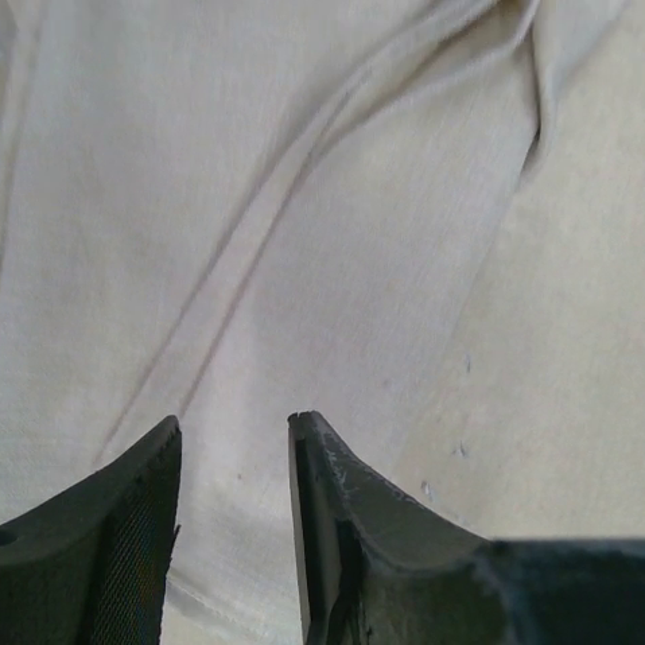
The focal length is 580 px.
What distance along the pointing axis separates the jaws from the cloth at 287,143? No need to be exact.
11 centimeters.
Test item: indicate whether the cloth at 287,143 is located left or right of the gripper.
Right.
